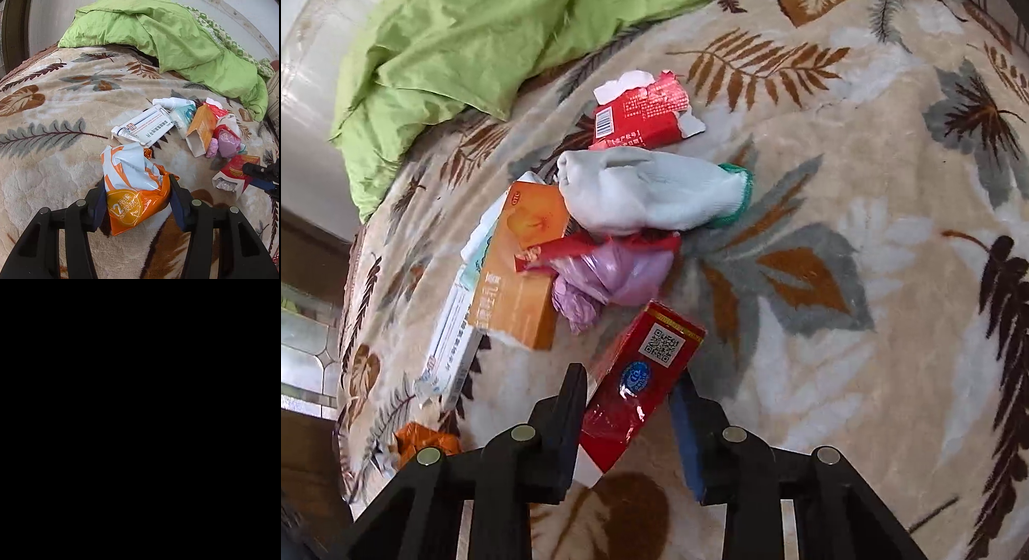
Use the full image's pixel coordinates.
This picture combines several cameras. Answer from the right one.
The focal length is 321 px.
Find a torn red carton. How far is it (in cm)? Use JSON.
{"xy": [641, 112], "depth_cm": 22.2}
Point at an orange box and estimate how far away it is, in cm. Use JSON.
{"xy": [516, 278], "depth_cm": 18.3}
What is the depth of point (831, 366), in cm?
12.2
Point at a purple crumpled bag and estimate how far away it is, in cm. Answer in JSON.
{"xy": [615, 273], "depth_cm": 14.9}
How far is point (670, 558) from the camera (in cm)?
11.6
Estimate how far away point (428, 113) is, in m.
0.323
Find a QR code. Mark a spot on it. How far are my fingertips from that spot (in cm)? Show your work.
Where the fingertips would meet: pixel (627, 376), depth ≈ 12.9 cm
QR code: pixel (661, 346), depth ≈ 11.1 cm
Ahead = object depth − fingertip depth = 11.1 − 12.9 = -1.8 cm
Right of the fingertips ≈ 1.2 cm
Down from the fingertips ≈ -1.6 cm
Total distance = √(ahead² + right² + down²) = √((-1.8)² + 1.2² + (-1.6)²) = 2.7 cm
